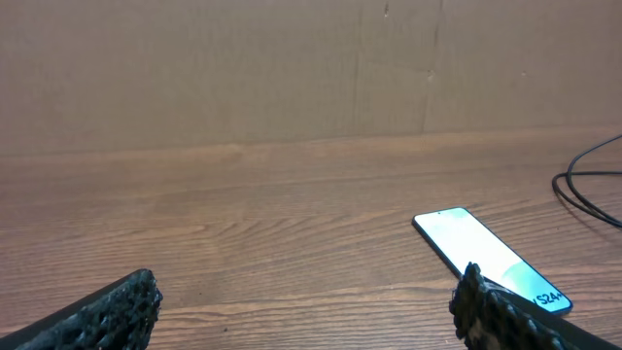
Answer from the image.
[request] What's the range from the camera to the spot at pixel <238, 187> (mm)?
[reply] 473
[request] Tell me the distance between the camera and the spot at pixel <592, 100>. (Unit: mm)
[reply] 666
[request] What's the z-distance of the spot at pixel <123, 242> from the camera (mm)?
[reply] 369
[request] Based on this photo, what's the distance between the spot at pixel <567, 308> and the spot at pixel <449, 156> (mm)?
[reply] 321
